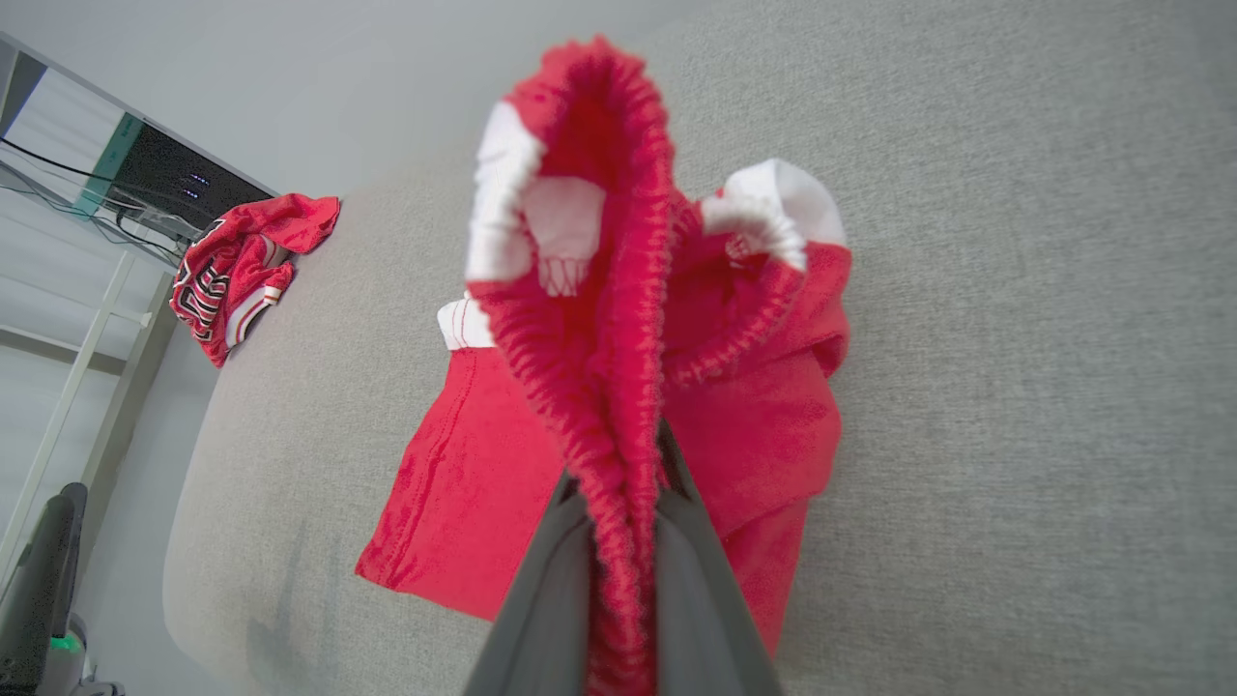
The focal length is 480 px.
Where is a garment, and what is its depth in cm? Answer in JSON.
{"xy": [234, 274], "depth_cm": 47.0}
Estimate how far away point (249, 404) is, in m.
0.42
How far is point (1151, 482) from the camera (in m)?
0.11
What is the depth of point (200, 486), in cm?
43.1
